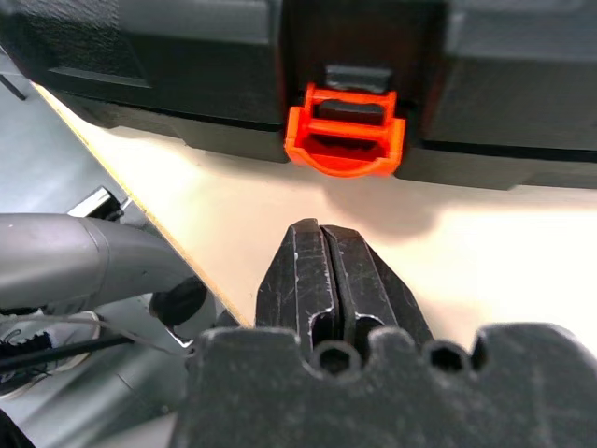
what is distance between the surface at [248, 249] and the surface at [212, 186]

3 cm

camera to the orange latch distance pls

9 cm

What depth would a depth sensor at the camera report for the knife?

no knife in view

